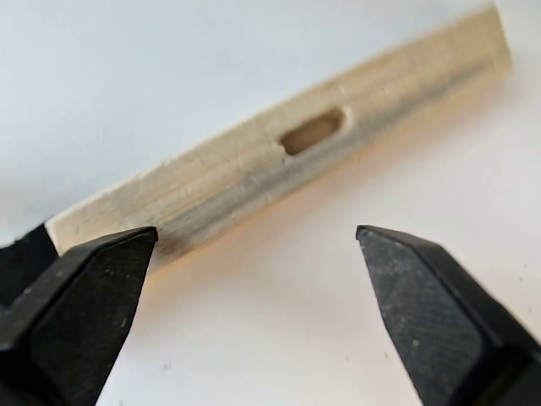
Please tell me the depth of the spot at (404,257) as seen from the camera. Roughly 7.0 cm
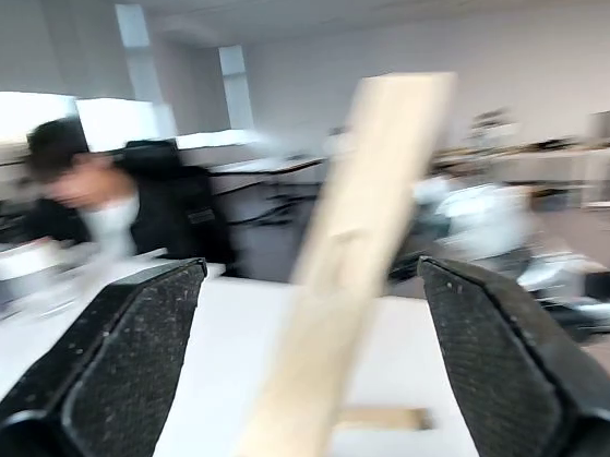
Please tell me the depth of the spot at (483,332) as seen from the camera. Roughly 6.5 cm
